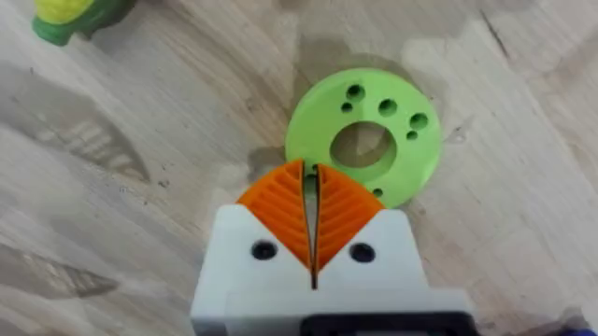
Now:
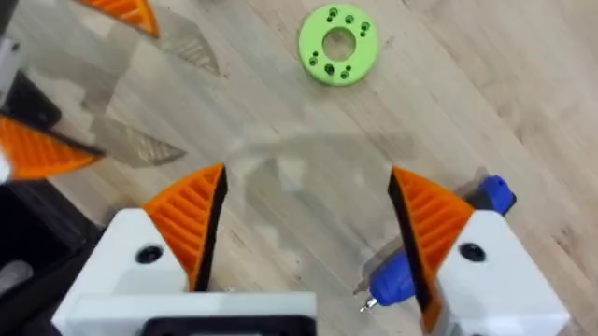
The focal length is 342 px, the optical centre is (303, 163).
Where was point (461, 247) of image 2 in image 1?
on the gripper
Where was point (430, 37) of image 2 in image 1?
[543, 121]
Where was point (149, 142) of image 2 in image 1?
[61, 270]
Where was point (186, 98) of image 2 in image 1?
[103, 215]
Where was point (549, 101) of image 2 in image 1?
out of view
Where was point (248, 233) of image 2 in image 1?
out of view
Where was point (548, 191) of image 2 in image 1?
out of view
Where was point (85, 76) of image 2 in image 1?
out of view
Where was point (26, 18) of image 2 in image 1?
out of view
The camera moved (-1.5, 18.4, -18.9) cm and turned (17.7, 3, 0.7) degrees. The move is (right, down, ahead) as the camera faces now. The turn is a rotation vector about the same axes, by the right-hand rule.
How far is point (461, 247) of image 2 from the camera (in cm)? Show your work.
In image 1: it moves with the camera, so can't triangulate
Depth by eye ≈ 10.6 cm
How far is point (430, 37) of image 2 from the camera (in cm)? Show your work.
In image 1: (543, 121)
Lens distortion: small
Without the rotation = (543, 121) rotated by (-17.7, -3, -0.7) degrees = (519, 224)
Disparity in y = 224 - 37 = 187 px
Pixels from centre = 224 - 163 = 61 px
Depth = (focal length × move down - pixels from centre × move ahead) / disparity = (342 × 18.4 - 61 × (-18.9)) / 187 = (6292.8 - (-1152.9)) / 187 = 7445.7 / 187 = 39.8 cm
